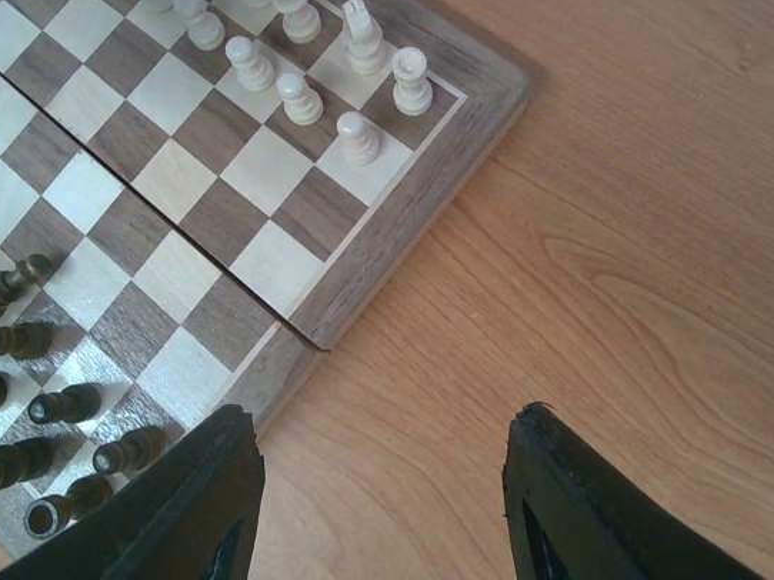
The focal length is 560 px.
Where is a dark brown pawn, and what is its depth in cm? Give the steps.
Position in the image: (140, 445)
Endpoints: (96, 469), (163, 436)
Apparent size = sqrt((163 - 96)^2 + (469 - 436)^2) = 75 px
Real size ≈ 3.0 cm
Depth = focal length * real size / apparent size = 560 * 3.0 / 75 = 22.4 cm
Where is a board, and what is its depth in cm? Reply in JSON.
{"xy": [150, 322], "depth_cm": 23.5}
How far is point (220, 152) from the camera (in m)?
0.246
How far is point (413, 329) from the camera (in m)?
0.246
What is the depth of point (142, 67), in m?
0.259
